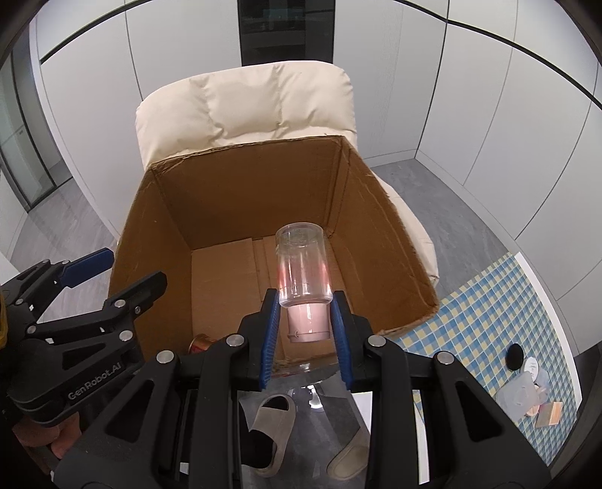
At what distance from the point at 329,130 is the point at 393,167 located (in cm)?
104.4

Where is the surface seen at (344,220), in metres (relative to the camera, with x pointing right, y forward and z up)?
(0.072, 0.390, 0.029)

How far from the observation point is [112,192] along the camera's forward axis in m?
0.723

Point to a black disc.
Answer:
(514, 354)

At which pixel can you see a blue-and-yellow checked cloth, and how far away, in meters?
[485,312], 0.316 meters

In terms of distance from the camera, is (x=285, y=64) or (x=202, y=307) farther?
(x=285, y=64)

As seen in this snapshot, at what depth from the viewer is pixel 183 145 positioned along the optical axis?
0.426 meters

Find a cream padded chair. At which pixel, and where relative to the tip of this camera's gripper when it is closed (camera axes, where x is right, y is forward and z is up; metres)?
(245, 109), offset (-0.130, 0.323, 0.323)

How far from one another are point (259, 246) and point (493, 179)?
4.189ft

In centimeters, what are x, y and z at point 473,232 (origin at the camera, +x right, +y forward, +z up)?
(95.2, 103.3, 2.6)

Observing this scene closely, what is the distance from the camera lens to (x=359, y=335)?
81mm

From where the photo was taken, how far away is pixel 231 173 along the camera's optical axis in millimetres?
324

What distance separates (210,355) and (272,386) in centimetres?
72.3

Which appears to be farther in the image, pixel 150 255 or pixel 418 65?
pixel 418 65

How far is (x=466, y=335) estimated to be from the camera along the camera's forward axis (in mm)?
295

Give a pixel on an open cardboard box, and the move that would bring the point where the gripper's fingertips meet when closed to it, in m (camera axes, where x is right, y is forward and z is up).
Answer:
(248, 180), offset (-0.085, 0.213, 0.124)

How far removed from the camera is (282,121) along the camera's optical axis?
497mm

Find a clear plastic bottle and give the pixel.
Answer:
(303, 269)

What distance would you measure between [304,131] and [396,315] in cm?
44.2

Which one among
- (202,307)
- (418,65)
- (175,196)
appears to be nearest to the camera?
(175,196)

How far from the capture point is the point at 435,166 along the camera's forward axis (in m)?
1.305

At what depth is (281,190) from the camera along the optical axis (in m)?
0.374
